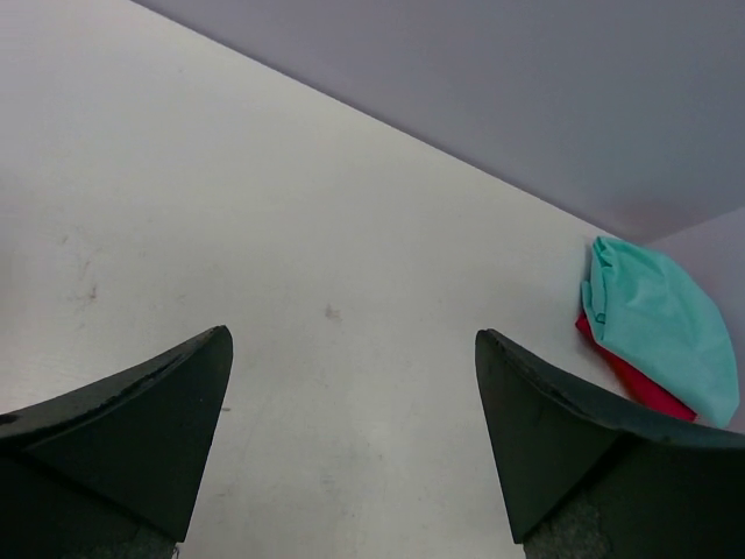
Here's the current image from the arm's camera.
the teal cloth at [650, 315] tip-to-tip length:
247 millimetres
the teal cloth at [650, 315] range from camera:
623 millimetres
